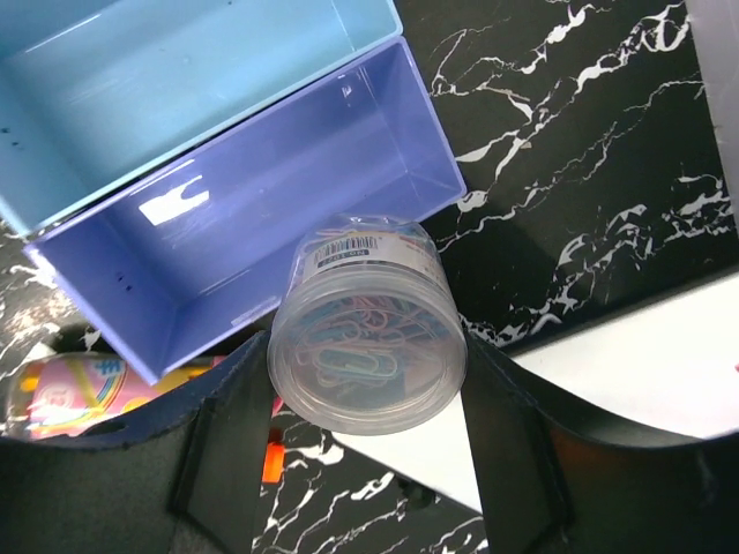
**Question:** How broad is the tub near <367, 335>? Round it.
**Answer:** 2 in.

